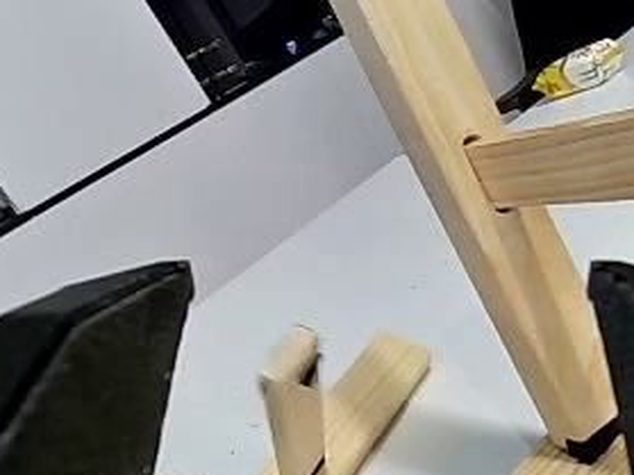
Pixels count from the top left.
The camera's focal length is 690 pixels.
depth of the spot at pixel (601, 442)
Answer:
24.1 cm
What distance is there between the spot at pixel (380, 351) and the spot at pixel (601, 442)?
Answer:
18.3 cm
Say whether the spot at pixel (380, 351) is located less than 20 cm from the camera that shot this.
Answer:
No
